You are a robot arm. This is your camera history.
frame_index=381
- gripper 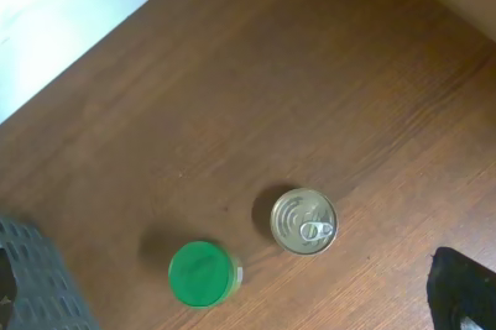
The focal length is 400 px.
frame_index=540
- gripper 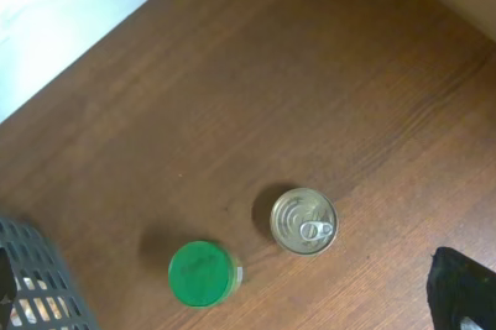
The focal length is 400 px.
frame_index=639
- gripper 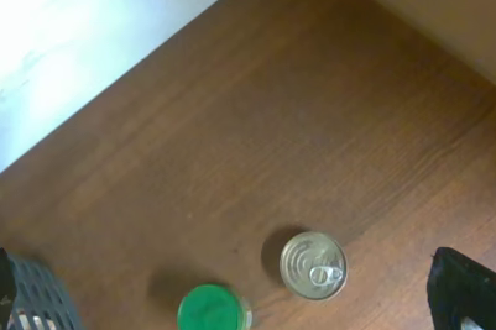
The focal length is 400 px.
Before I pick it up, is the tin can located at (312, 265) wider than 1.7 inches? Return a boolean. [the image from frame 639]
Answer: True
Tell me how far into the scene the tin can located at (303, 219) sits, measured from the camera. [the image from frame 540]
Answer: Estimated at 18.0 inches.
